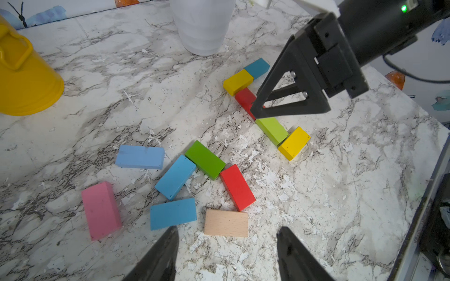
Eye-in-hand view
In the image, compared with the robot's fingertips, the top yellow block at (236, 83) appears higher.
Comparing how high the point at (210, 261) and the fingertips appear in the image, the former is lower.
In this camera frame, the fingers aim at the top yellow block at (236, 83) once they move up.
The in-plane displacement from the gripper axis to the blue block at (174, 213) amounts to 70 millimetres to the left and 84 millimetres down.
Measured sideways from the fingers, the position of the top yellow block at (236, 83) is 20 millimetres to the right.
